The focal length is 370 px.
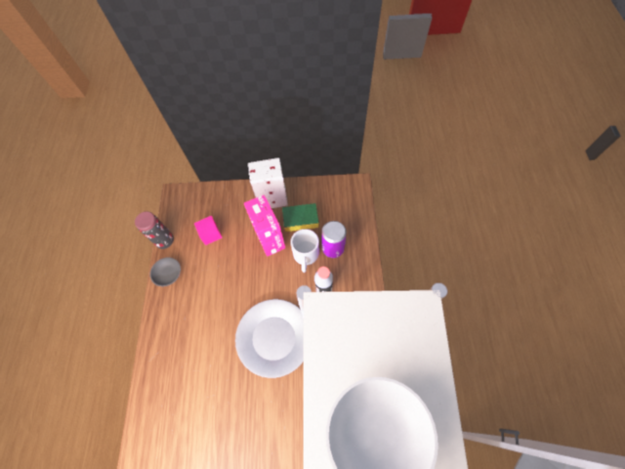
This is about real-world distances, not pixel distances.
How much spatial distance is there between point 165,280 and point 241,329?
0.282 meters

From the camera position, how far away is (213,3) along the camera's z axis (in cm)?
93.3

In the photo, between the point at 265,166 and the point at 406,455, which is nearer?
the point at 406,455

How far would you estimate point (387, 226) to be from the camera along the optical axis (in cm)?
207.5

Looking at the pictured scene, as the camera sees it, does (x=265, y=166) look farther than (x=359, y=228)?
No

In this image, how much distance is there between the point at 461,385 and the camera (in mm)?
1715

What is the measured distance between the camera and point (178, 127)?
4.389 feet

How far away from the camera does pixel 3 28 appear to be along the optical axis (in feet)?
6.903

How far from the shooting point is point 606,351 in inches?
69.07

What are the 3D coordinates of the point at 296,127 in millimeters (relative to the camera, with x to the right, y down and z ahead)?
(-60, -397, 1360)

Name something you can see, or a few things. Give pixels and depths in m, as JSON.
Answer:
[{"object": "bottle", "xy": [323, 280], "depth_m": 0.946}, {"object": "can", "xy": [333, 238], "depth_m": 0.992}, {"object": "mug", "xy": [305, 245], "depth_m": 1.115}, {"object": "bowl", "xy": [165, 272], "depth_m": 1.096}]

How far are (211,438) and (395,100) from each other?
7.385 ft

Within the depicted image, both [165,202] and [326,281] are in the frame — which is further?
[165,202]

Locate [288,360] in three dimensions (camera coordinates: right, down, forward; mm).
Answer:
(-64, 333, 973)

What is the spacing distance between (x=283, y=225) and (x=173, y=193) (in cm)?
39.1

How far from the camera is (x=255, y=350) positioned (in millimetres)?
991

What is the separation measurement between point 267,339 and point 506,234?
160.3 cm

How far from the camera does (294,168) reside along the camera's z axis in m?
1.595
